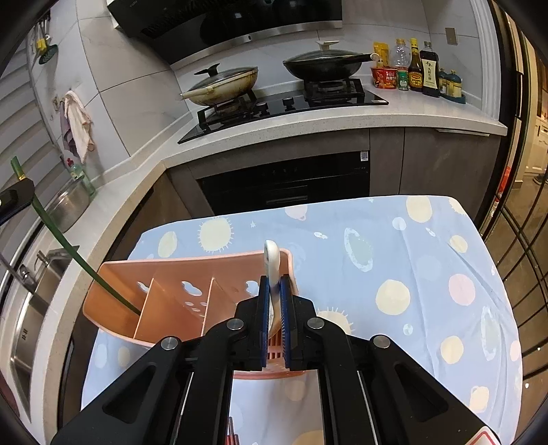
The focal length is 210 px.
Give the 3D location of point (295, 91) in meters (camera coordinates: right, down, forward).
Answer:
(0.096, -0.683, 0.882)

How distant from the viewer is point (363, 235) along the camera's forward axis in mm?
289

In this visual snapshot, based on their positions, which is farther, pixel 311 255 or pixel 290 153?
pixel 290 153

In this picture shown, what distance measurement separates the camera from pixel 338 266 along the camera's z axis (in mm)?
269

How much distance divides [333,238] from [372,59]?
483mm

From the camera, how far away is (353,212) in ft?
1.017

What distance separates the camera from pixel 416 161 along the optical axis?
56.6cm

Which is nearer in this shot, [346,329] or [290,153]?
[346,329]

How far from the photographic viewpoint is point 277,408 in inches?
6.41

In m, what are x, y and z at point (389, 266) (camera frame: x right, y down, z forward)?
(0.149, 0.048, 0.247)

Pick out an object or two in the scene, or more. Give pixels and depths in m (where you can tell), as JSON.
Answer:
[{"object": "pink plastic utensil holder", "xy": [178, 301], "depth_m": 0.182}, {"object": "chopstick", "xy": [68, 250]}, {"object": "white ceramic spoon", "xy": [272, 260]}, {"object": "blue-clothed table", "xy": [411, 256], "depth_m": 0.247}]

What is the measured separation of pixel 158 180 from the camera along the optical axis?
617 millimetres

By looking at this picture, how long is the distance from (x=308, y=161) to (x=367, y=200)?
0.360 metres

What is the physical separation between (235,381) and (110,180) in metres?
0.901

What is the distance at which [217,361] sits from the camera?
5.8cm

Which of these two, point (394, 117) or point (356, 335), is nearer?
point (356, 335)

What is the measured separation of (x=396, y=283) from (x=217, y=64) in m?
0.937

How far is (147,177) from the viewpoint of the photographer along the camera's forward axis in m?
0.556
